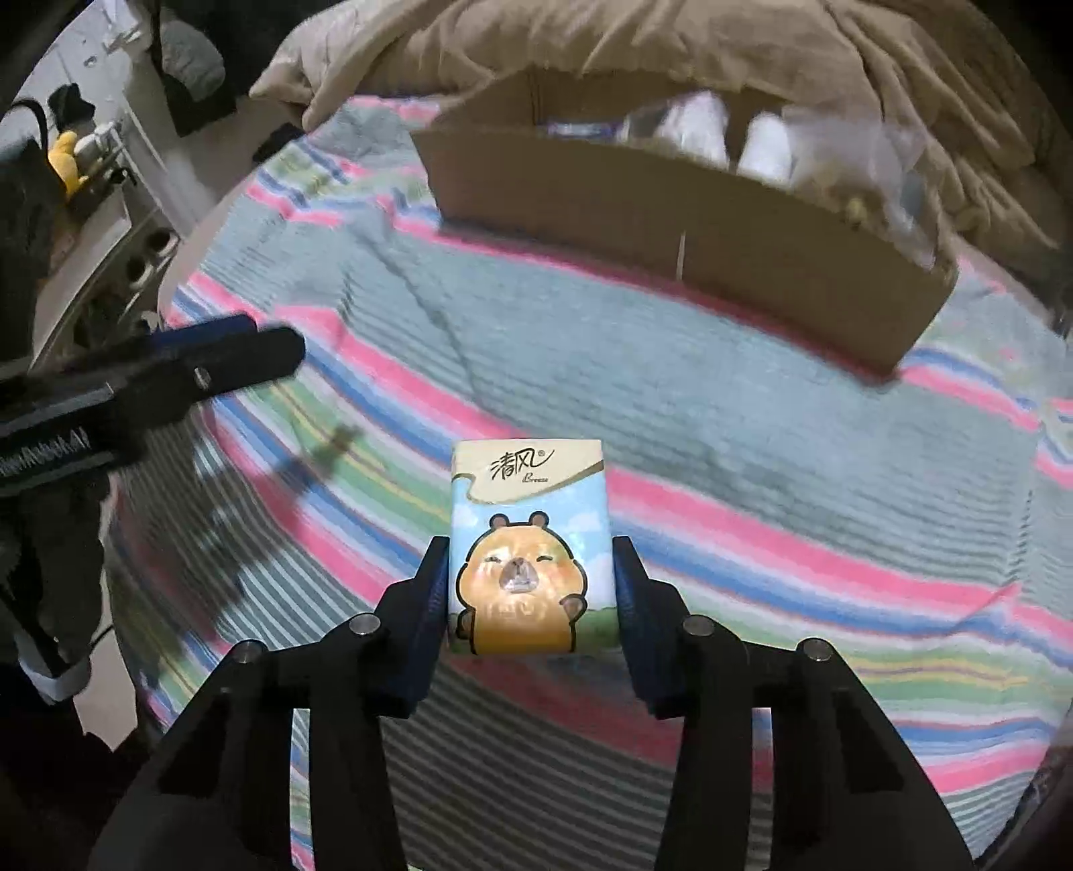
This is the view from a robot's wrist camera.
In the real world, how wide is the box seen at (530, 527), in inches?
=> 1.7 inches.
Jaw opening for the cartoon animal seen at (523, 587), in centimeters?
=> 3.3 centimeters.
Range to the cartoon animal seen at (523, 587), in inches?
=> 3.9 inches.
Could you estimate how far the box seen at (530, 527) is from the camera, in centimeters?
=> 10.7 centimeters.
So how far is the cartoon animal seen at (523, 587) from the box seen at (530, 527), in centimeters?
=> 1.6 centimeters.
